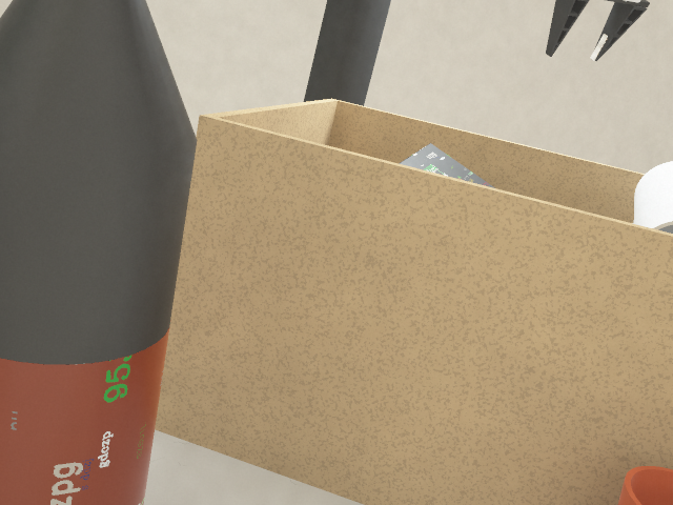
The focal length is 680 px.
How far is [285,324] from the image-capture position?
16.81 inches

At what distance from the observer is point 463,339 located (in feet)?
1.309

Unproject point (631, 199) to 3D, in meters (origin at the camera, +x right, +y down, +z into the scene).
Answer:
(0.273, -0.049, 0.630)

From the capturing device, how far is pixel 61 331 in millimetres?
234

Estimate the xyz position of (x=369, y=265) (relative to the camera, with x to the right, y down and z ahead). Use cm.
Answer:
(2.0, 0.8, 40.3)

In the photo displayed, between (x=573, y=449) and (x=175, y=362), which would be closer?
(x=573, y=449)

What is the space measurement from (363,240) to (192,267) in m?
0.114

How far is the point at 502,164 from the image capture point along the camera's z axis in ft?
2.142

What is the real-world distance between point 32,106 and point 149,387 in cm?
11.8

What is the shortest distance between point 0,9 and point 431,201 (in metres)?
2.544

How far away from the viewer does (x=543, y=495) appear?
41.0 cm

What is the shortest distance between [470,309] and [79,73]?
25.4 centimetres

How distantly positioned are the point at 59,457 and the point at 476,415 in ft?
0.804

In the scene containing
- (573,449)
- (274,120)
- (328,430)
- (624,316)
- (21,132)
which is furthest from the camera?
(274,120)

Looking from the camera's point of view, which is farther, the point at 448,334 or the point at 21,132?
the point at 448,334

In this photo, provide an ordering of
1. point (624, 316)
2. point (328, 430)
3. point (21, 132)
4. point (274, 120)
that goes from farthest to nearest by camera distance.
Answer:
point (274, 120), point (328, 430), point (624, 316), point (21, 132)

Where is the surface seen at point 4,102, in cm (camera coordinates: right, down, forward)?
(-10.4, -4.7, 21.3)

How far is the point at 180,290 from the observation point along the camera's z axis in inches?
17.35

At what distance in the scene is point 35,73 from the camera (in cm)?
21.4

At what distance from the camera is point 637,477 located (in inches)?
14.34

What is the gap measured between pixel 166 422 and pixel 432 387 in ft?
0.616

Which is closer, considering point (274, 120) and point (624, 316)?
point (624, 316)

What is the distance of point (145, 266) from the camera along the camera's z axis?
245 millimetres
